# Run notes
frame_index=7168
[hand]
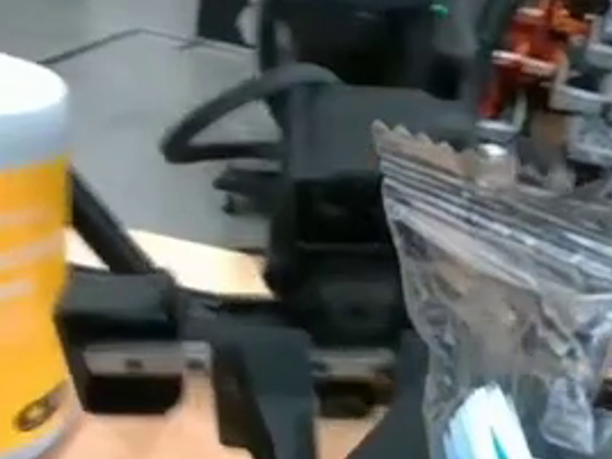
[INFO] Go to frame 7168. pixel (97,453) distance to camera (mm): 457
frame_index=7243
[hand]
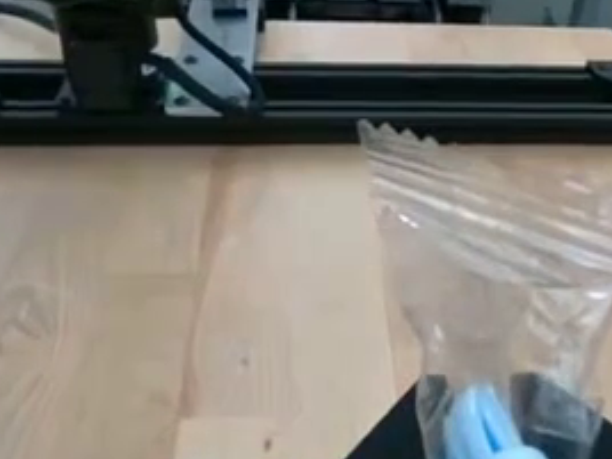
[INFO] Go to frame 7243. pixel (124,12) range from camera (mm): 440
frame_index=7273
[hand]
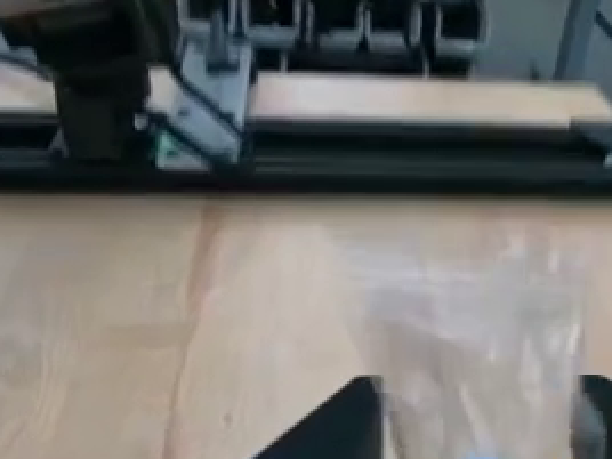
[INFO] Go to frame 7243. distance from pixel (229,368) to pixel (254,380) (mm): 13
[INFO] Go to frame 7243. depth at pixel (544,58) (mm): 556
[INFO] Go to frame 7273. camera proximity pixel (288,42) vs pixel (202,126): pixel (202,126)
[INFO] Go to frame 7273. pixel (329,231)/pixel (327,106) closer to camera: pixel (329,231)
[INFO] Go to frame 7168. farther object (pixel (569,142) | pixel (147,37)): pixel (147,37)
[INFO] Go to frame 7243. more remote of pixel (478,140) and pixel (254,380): pixel (478,140)
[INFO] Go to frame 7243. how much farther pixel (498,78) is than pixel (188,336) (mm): 151
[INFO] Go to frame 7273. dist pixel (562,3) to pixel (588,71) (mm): 720
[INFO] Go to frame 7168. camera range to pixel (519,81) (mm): 2003
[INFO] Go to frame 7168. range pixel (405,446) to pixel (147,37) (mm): 4818
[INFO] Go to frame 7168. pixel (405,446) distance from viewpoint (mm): 77
